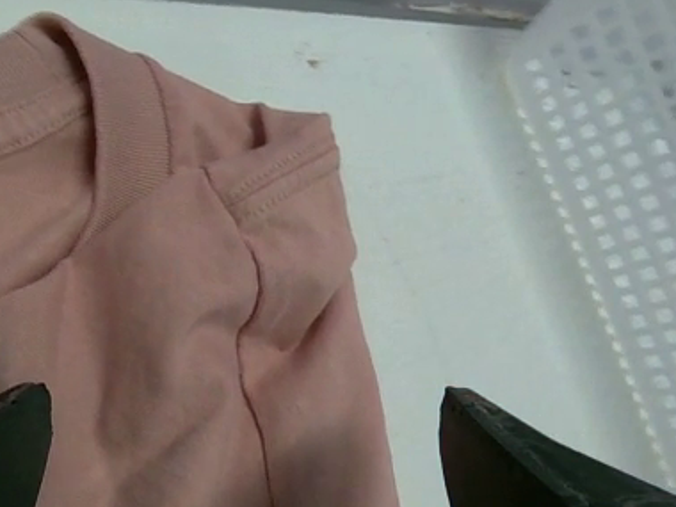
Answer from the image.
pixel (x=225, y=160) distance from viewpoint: 0.195 metres
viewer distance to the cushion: not in this picture
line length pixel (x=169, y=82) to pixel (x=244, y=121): 0.028 metres
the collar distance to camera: 0.181 metres
